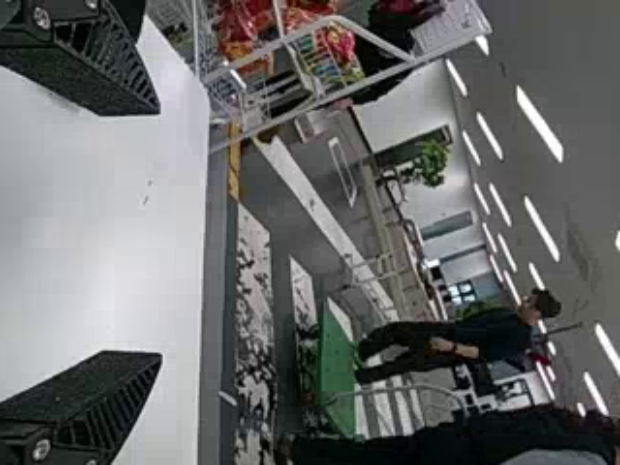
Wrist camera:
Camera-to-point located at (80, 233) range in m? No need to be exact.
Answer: 0.5 metres.
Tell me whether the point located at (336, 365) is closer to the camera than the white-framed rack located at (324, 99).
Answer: No.
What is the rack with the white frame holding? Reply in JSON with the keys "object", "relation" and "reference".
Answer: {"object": "colourful packages", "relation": "in", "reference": "white-framed rack"}
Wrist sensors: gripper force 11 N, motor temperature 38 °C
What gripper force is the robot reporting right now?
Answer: It's 11 N
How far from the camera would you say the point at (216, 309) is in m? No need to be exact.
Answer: 2.1 metres.
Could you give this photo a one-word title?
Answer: Sideways
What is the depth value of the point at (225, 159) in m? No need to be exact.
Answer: 2.7 metres.
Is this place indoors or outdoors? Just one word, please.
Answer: Indoors
